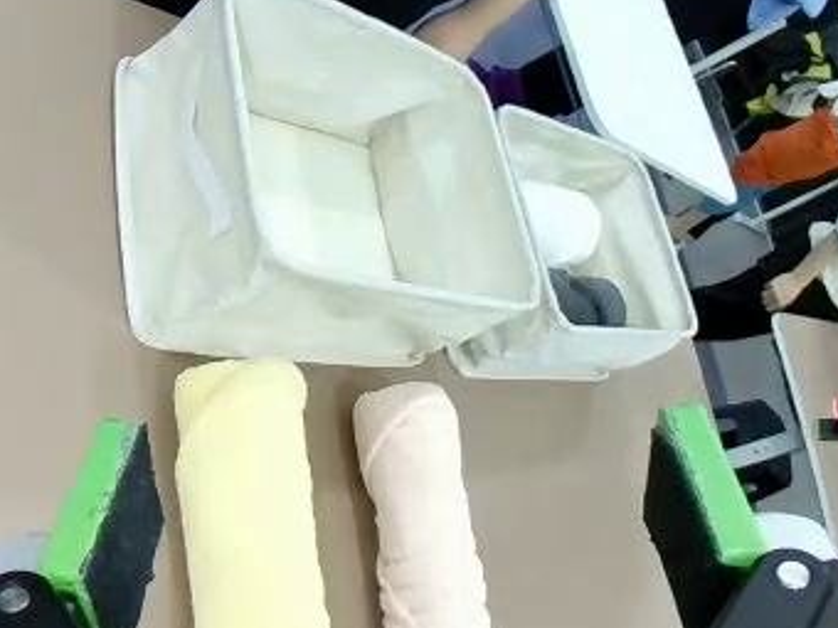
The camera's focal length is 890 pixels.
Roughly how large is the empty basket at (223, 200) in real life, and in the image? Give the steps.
Real size: about 26.0 cm
Opposite edges: (331, 1), (331, 363)
Apparent size = 363 - 1 = 362 px
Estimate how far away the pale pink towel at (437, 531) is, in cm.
61.5
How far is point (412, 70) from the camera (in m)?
0.713
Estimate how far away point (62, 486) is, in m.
0.460
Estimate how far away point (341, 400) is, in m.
0.653
